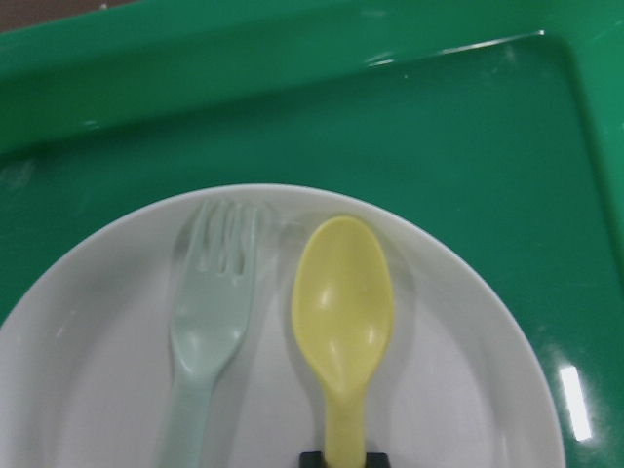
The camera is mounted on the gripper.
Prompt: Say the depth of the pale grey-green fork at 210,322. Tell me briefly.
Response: Close to 0.15 metres.

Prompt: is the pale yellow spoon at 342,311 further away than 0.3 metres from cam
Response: No

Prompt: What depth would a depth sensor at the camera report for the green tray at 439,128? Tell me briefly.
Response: 0.16 metres.

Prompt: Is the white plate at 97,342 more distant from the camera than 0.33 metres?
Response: No

